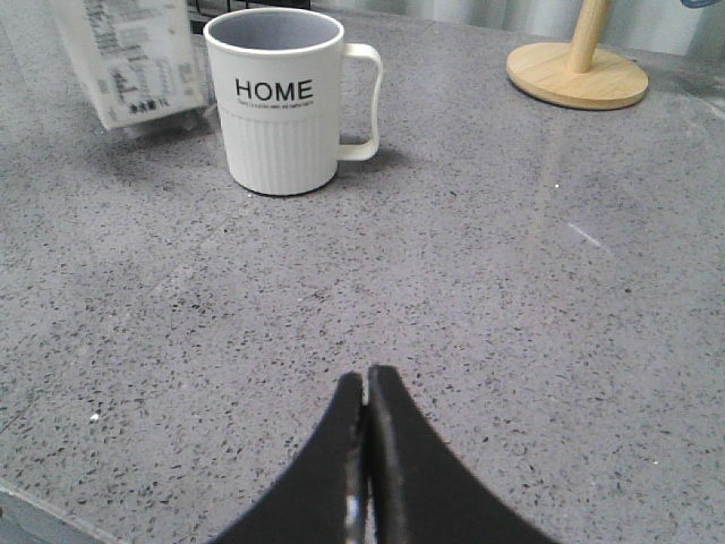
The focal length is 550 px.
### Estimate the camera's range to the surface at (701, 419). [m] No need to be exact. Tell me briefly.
The distance between the lens and the surface at (701, 419) is 0.23 m.

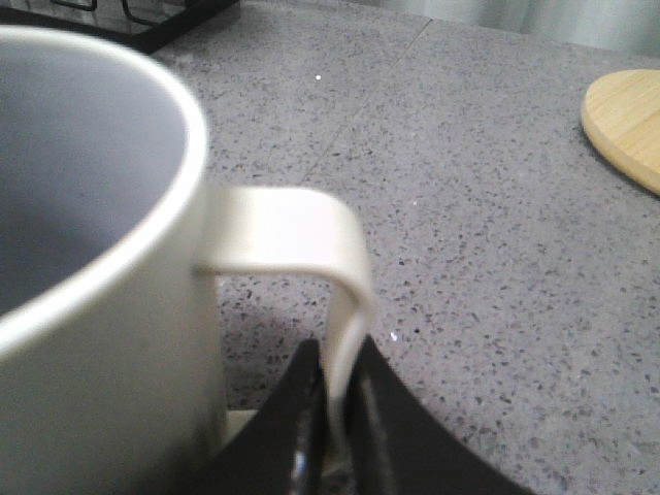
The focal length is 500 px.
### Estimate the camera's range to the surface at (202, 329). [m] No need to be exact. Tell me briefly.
The distance between the lens and the surface at (202, 329) is 0.07 m.

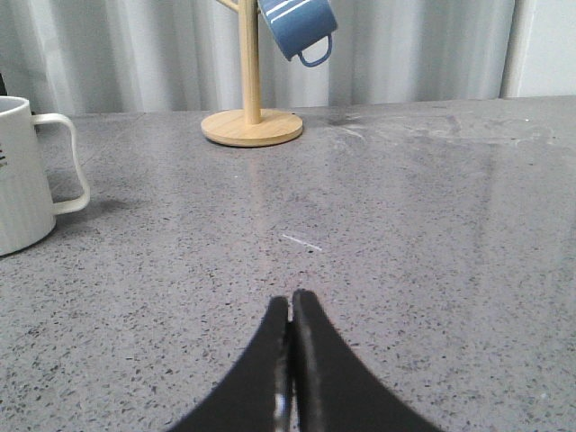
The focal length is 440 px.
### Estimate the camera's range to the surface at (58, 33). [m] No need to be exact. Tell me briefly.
The distance between the lens and the surface at (58, 33) is 0.62 m.

